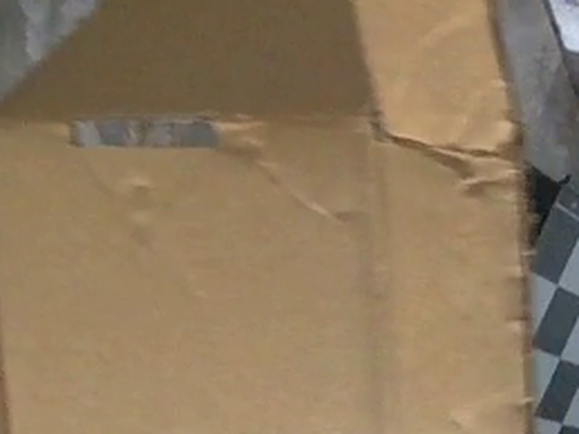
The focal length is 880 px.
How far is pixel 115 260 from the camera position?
24.8cm

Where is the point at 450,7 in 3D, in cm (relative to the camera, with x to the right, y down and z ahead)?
(2.9, -3.7, 15.3)

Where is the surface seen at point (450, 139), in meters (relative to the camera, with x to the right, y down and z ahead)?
(0.030, -0.014, 0.159)

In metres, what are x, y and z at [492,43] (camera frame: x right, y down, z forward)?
(0.035, -0.030, 0.148)

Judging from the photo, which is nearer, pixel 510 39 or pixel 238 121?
pixel 238 121

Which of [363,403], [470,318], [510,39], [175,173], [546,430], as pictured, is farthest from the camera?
[546,430]

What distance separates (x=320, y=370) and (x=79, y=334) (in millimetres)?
95

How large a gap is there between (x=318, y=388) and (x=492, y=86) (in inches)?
3.30

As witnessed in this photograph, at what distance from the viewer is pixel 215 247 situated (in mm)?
218

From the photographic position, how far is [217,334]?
22.3 centimetres

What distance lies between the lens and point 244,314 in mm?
215

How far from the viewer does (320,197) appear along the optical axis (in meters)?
0.190

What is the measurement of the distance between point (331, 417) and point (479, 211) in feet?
0.214

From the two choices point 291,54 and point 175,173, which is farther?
point 175,173

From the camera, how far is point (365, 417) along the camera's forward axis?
189mm

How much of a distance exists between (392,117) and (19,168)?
0.471ft

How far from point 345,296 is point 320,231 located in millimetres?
15

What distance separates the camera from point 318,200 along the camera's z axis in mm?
190

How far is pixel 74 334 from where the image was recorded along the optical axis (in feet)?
0.875

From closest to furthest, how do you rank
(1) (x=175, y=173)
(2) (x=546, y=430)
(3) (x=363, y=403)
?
1. (3) (x=363, y=403)
2. (1) (x=175, y=173)
3. (2) (x=546, y=430)

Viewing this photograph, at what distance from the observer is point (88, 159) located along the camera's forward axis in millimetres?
249

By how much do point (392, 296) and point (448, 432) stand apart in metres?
0.029
